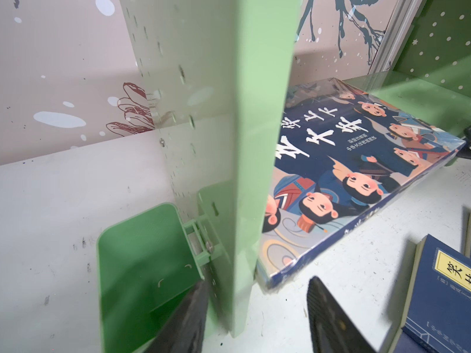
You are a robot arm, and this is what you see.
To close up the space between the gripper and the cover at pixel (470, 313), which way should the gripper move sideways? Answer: right
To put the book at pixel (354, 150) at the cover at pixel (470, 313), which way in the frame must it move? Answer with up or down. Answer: down
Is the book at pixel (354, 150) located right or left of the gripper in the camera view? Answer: right
